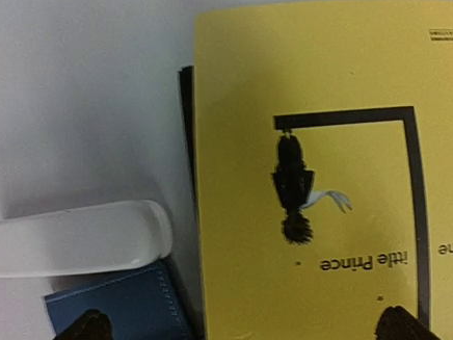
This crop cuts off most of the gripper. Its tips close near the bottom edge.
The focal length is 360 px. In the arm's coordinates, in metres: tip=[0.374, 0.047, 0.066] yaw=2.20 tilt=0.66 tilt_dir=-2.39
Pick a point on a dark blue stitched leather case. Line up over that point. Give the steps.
Dark blue stitched leather case: pixel (153, 335)
Spot straight below the gripper: (264, 297)
Offset right in the image ≈ -0.052 m
Offset up in the image ≈ -0.024 m
Image right, in the arm's axes = (cos(yaw), sin(yaw)) = (cos(2.20), sin(2.20)) = (-0.589, 0.808)
Image up, in the arm's axes = (-sin(yaw), cos(yaw)) = (-0.808, -0.589)
Move = offset right × image right + offset up × image up = -0.052 × (-0.589, 0.808) + (-0.024) × (-0.808, -0.589) = (0.050, -0.028) m
Target = tip + move = (0.374, 0.047) + (0.050, -0.028) = (0.424, 0.019) m
Distance to move = √(0.050² + (-0.028)²) = 0.057 m
Already lined up (within 0.02 m)? 0.057 ≥ 0.02, so no
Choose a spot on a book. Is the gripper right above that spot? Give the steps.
Book: pixel (361, 189)
Spot straight below the gripper: (264, 297)
Offset right in the image ≈ 0.040 m
Offset up in the image ≈ 0.043 m
Image right, in the arm's axes = (cos(yaw), sin(yaw)) = (cos(2.20), sin(2.20)) = (-0.589, 0.808)
Image up, in the arm's axes = (-sin(yaw), cos(yaw)) = (-0.808, -0.589)
Move = offset right × image right + offset up × image up = 0.040 × (-0.589, 0.808) + 0.043 × (-0.808, -0.589) = (-0.058, 0.007) m
Target = tip + move = (0.374, 0.047) + (-0.058, 0.007) = (0.316, 0.054) m
Distance to move = √((-0.058)² + 0.007²) = 0.058 m
Lined up (within 0.02 m)? 0.058 ≥ 0.02, so no
